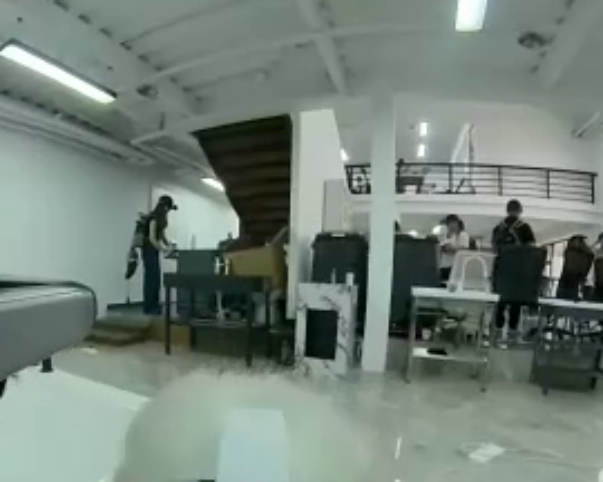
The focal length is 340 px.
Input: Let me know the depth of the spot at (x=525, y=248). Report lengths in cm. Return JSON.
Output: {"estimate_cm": 316.6}
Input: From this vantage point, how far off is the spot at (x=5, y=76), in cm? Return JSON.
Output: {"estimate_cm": 269.9}
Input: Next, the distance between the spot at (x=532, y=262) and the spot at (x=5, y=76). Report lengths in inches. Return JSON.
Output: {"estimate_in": 222.7}
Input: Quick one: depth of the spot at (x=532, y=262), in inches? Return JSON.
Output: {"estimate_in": 123.5}
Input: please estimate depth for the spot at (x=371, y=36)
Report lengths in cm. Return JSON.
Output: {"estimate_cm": 283.4}
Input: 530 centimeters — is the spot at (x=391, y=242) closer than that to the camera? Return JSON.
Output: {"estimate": true}
